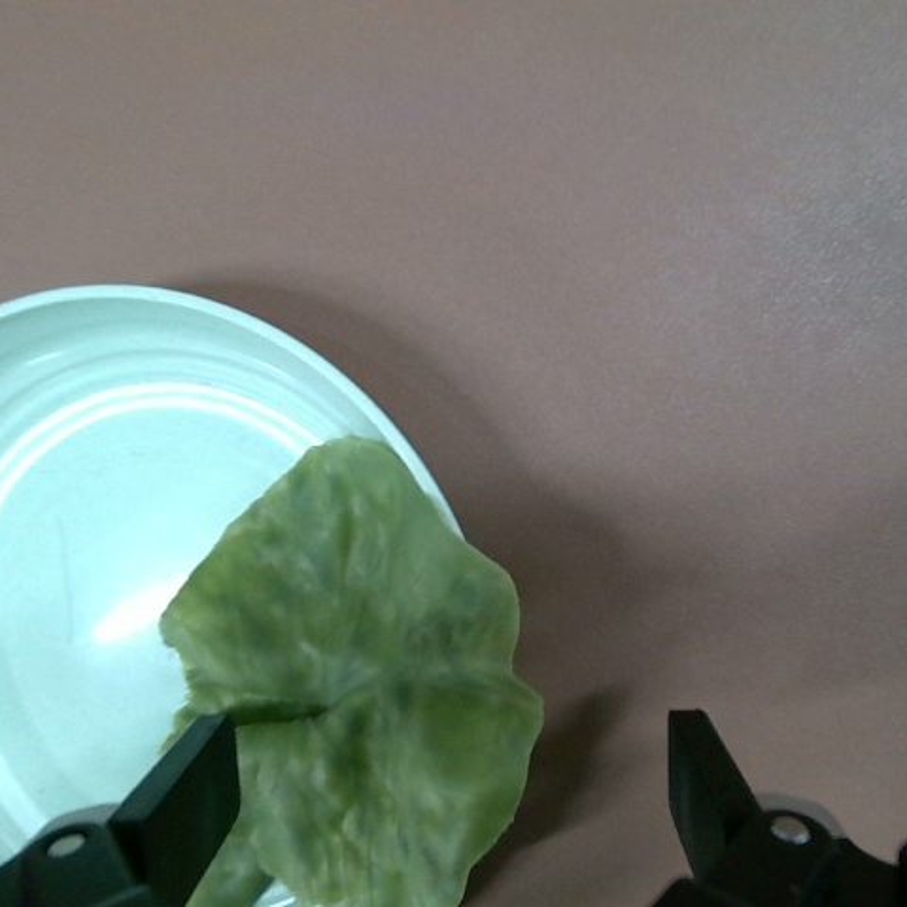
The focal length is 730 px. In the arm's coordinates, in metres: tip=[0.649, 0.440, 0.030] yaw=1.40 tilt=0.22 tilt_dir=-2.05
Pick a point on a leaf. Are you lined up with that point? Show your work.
Leaf: pixel (358, 717)
Spot straight below the gripper: (454, 722)
Offset right in the picture ≈ -0.019 m
Offset up in the picture ≈ 0.004 m
Picture right, in the arm's axes = (cos(yaw), sin(yaw)) = (cos(1.40), sin(1.40)) = (0.170, 0.985)
Picture up, in the arm's axes = (-sin(yaw), cos(yaw)) = (-0.985, 0.170)
Move = offset right × picture right + offset up × picture up = -0.019 × (0.170, 0.985) + 0.004 × (-0.985, 0.170) = (-0.007, -0.018) m
New position = tip + move = (0.649, 0.440) + (-0.007, -0.018) = (0.642, 0.422) m
Distance to move = √((-0.007)² + (-0.018)²) = 0.019 m
Lined up (within 0.02 m)? 0.019 < 0.02, so yes
